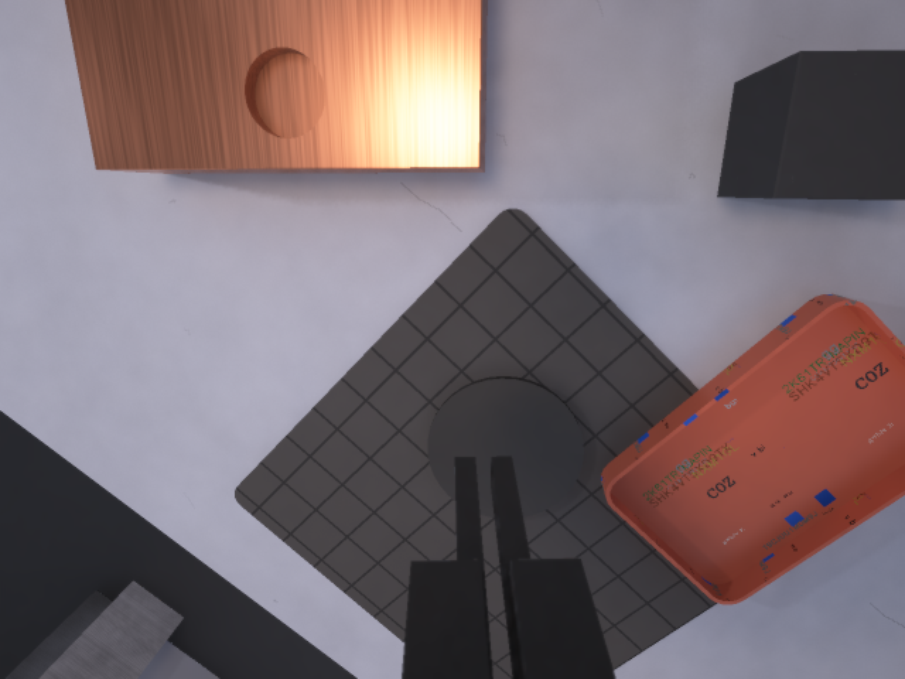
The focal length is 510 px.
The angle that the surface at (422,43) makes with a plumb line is 90 degrees.
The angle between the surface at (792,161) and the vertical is 90 degrees.
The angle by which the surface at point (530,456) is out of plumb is 90 degrees.
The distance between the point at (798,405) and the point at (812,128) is 0.147 m.
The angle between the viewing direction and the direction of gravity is 17 degrees.
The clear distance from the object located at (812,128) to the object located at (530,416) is 0.126 m.
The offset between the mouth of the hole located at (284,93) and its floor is 0.009 m.
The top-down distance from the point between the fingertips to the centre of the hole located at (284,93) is 0.152 m.
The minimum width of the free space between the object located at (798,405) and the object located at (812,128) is 0.045 m.
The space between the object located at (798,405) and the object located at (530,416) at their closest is 0.013 m.
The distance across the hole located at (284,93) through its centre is 0.034 m.
